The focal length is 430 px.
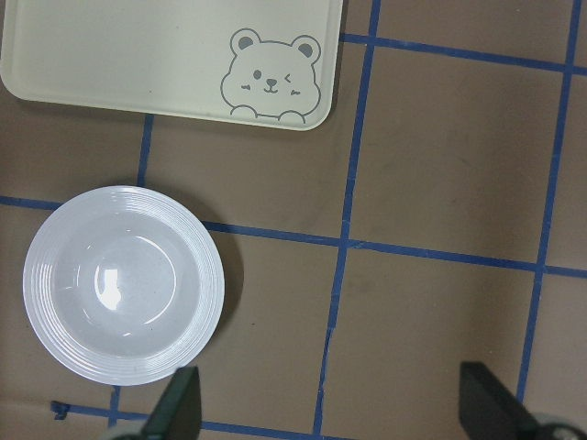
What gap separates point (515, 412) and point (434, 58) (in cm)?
46.7

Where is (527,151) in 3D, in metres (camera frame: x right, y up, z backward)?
(0.275, 0.081, -0.505)

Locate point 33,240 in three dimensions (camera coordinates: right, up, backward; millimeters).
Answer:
(-289, -23, -470)

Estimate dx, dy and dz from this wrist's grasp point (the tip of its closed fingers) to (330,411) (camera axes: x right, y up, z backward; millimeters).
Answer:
(31, -174, -356)

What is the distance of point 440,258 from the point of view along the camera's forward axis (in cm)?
50.9

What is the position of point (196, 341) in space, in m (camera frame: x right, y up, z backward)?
(-0.112, -0.138, -0.485)

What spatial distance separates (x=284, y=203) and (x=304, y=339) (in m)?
0.17

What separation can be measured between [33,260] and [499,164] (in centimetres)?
54.5

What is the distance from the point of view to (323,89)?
497 millimetres

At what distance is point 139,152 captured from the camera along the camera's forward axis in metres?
0.50

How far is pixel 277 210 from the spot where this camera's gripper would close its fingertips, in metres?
0.35

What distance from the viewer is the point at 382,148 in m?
0.50

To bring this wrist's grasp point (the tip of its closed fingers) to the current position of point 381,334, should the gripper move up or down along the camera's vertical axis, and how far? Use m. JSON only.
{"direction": "down", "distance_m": 0.080}

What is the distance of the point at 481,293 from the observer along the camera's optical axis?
51.2cm

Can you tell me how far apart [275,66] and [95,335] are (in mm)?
373

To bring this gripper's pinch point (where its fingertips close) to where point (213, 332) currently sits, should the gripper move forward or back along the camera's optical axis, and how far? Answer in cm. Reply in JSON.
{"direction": "forward", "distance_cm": 32.4}

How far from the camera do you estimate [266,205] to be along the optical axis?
504mm

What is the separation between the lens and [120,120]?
49.7 cm

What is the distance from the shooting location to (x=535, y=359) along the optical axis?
516mm

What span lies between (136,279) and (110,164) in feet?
0.45

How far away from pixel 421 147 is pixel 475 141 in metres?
0.06

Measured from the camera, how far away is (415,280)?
51.0 centimetres
